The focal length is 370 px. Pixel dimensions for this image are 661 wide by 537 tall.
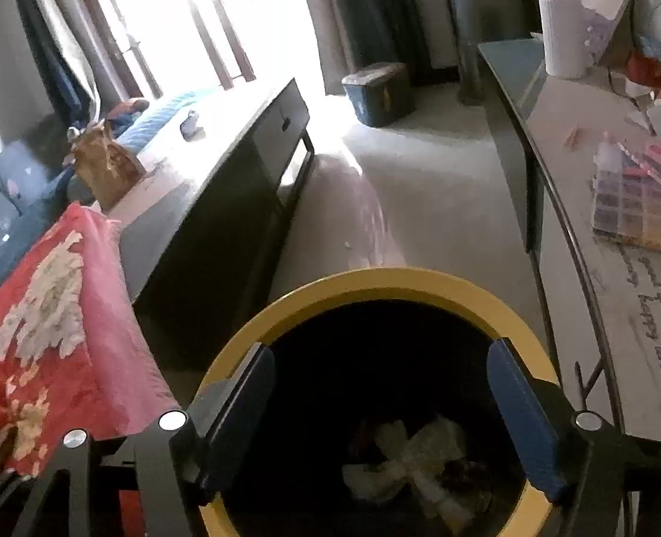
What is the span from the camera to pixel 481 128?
1.335 metres

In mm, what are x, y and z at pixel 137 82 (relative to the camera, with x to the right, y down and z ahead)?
(-1537, -1396, 2264)

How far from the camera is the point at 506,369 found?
0.289 feet

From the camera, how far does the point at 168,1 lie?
1.836 meters

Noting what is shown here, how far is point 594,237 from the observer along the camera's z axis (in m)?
0.319

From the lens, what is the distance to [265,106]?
1132 mm

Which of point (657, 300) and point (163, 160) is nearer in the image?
point (657, 300)

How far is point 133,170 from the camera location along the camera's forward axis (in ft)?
3.422

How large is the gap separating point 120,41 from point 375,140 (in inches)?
86.31

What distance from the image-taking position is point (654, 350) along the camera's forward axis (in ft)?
0.713

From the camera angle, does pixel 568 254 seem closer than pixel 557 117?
Yes

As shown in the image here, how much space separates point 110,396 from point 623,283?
472 millimetres

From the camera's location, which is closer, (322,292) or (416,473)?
(322,292)

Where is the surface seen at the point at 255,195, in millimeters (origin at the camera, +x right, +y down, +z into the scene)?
(-225, -215, 1063)

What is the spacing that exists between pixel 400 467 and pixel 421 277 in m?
0.235

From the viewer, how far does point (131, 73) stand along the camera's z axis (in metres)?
2.204

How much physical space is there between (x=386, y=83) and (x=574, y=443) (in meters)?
1.688
